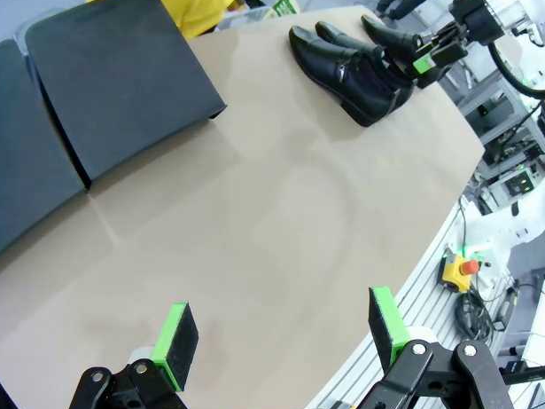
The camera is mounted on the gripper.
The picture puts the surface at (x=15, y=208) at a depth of 28 centimetres.
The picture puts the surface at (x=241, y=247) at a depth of 44 centimetres.
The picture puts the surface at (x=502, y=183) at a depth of 239 centimetres.
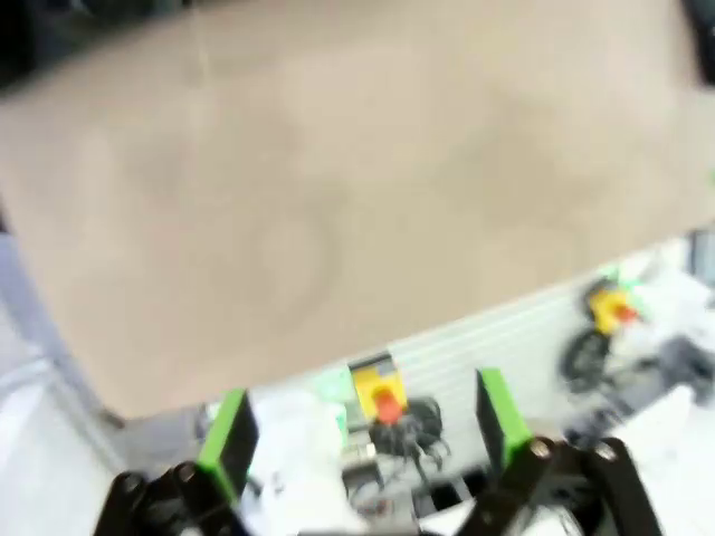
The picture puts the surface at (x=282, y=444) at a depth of 54 centimetres.
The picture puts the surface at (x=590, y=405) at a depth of 90 centimetres.
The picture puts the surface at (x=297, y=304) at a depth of 43 centimetres.
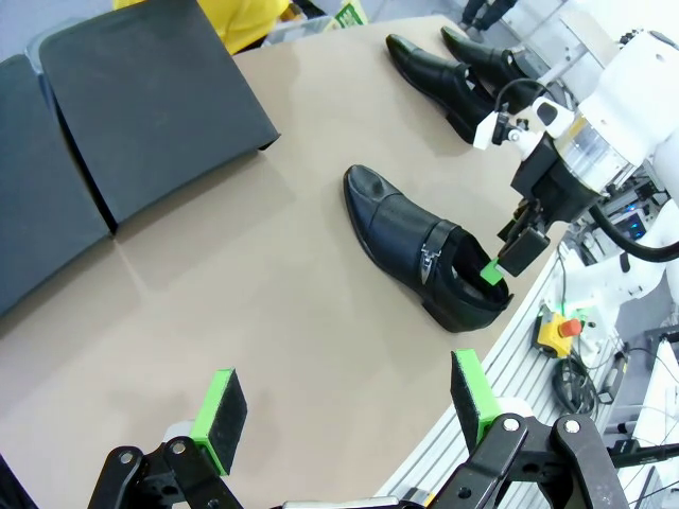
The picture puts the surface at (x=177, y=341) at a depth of 37 centimetres.
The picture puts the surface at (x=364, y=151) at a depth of 56 centimetres.
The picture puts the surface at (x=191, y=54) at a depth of 39 centimetres.
